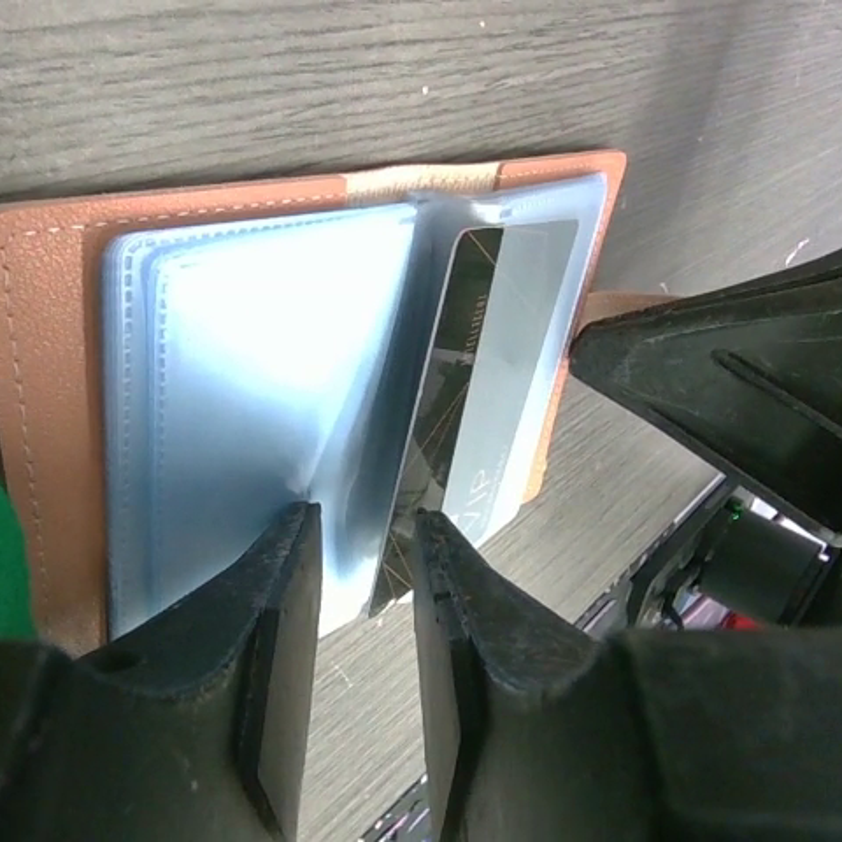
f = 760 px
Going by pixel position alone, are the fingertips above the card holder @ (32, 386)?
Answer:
No
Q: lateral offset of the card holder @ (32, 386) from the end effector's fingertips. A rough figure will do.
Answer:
Left 0.04 metres
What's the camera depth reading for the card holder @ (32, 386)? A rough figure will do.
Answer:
0.10 metres
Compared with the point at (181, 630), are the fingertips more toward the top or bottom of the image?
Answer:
Top
